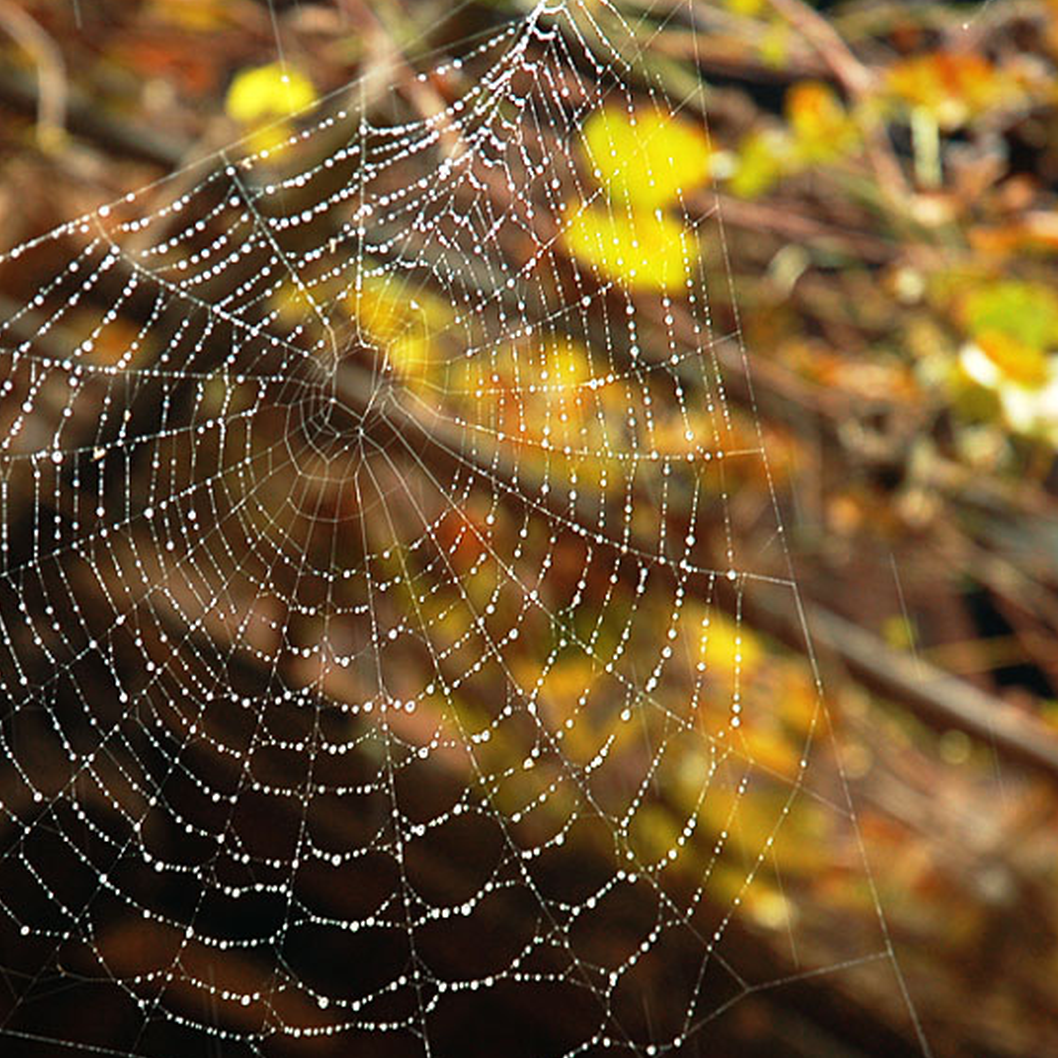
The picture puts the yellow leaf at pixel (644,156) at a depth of 80 centimeters.
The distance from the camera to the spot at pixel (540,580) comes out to 89 centimeters.
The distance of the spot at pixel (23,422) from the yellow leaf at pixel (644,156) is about 25 centimeters.
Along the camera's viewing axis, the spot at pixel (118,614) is 75 centimeters out.
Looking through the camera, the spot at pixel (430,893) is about 74 centimeters away.
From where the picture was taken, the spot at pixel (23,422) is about 79 centimeters away.
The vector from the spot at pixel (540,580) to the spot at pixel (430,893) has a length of 19 centimeters.
